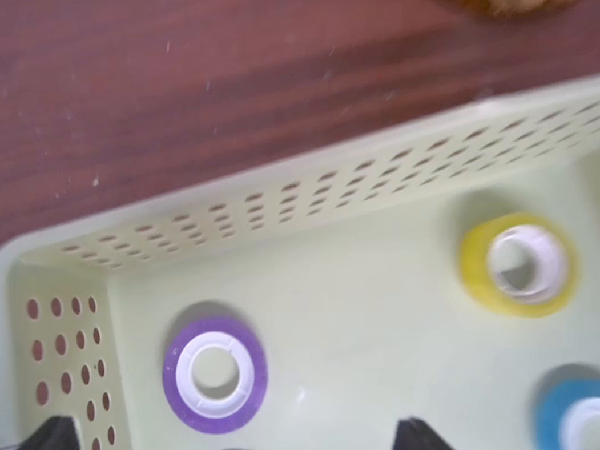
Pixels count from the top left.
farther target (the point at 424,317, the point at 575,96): The point at 424,317.
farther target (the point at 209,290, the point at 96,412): The point at 209,290.
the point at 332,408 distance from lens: 0.207 m.
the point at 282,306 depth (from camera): 0.210 m.
